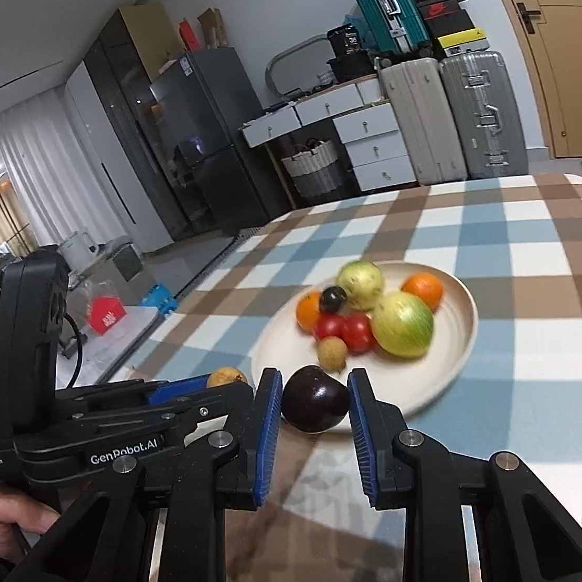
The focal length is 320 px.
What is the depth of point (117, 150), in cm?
245.2
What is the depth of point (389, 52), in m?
1.284
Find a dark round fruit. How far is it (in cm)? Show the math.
Location: (313, 402)
Edge pixels: (286, 382), (339, 421)
Apparent size = sqrt((339 - 286)^2 + (421 - 382)^2) = 66 px
Physical size ≈ 2.6 cm
Distance from the camera = focal length * physical size / apparent size = 320 * 2.6 / 66 = 12.6 cm
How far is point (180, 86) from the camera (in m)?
1.739
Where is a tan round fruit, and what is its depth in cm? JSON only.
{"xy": [226, 373], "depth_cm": 20.8}
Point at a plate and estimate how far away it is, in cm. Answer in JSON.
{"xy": [406, 383], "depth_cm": 23.0}
